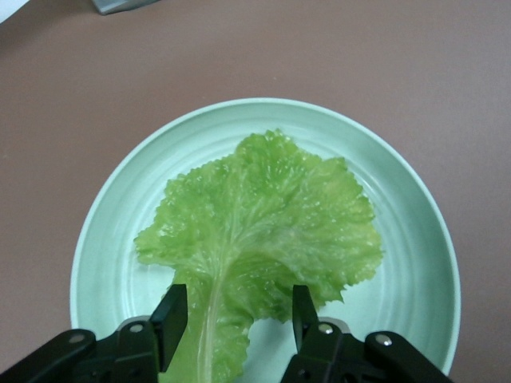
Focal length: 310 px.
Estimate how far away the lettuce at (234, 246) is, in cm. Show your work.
True size ≈ 10.2 cm
Edge pixels: (181, 174), (288, 318)
Size in pixels = √((288 - 181)² + (318 - 174)²) = 179 px
Depth = focal length · true size / size in pixels = 310 · 10.2 / 179 = 17.7 cm
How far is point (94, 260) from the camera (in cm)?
16.2
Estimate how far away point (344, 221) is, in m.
0.165
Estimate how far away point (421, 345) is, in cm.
15.8
